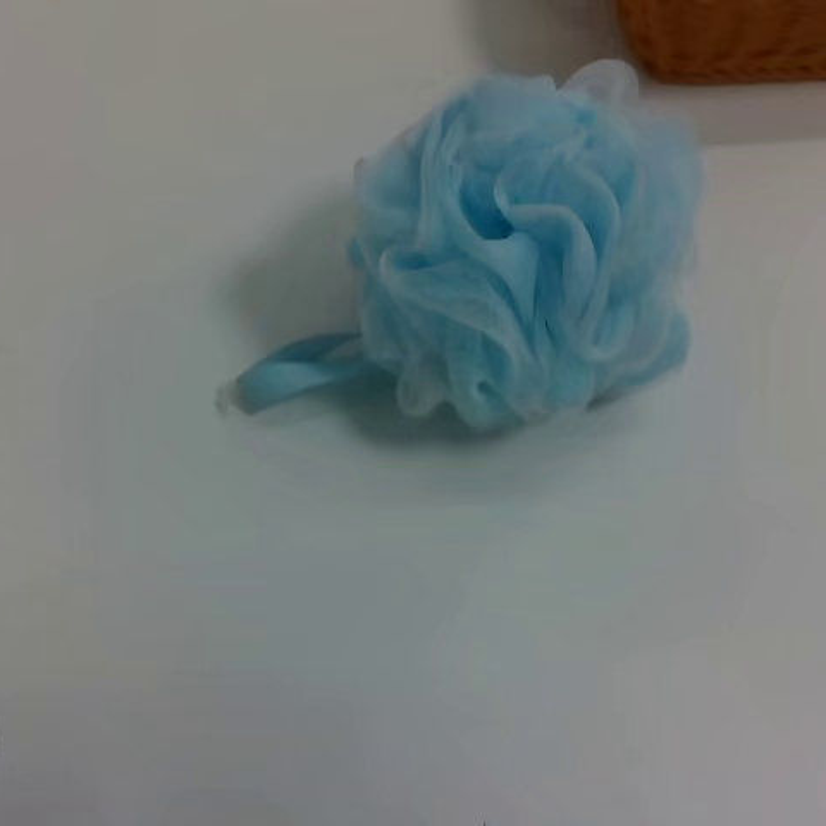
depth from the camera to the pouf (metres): 0.35
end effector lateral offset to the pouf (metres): right: 0.05
